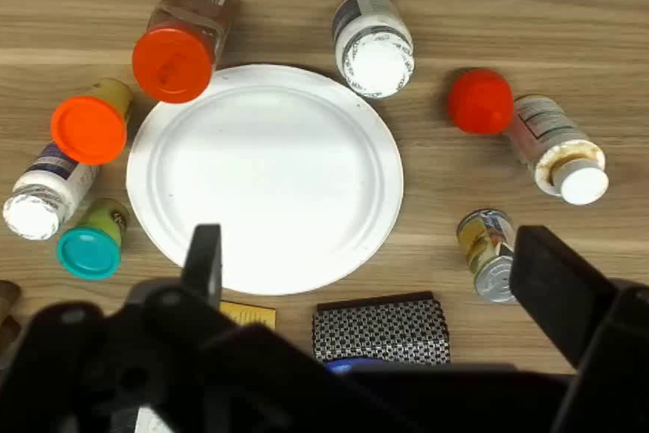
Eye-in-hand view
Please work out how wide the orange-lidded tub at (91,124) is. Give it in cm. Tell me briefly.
Around 5.1 cm, I'd say.
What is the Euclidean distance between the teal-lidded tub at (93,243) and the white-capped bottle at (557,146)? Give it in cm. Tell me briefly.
Approximately 34.0 cm.
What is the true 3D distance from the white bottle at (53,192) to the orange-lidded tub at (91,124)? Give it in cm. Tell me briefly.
Somewhere around 5.6 cm.
